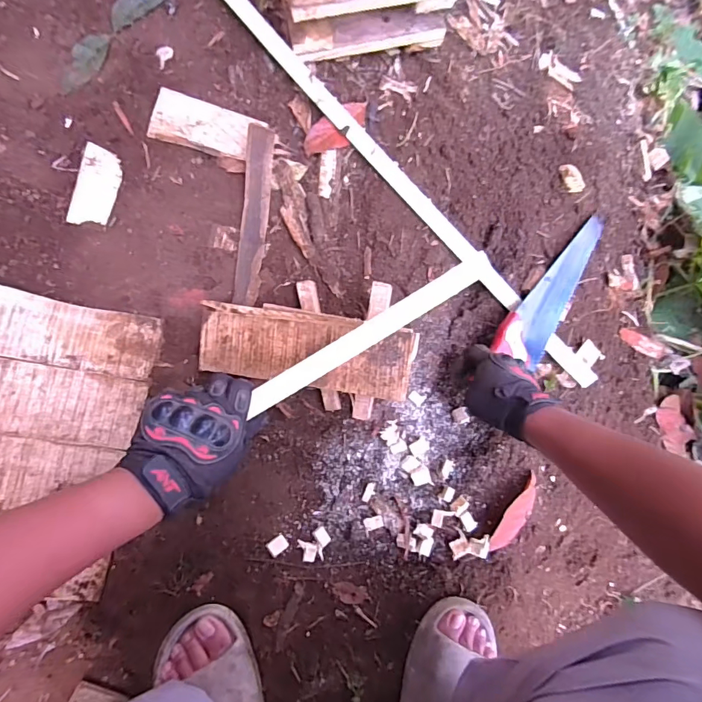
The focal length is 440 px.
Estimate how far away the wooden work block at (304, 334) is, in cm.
58.0
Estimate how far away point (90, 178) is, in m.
0.606
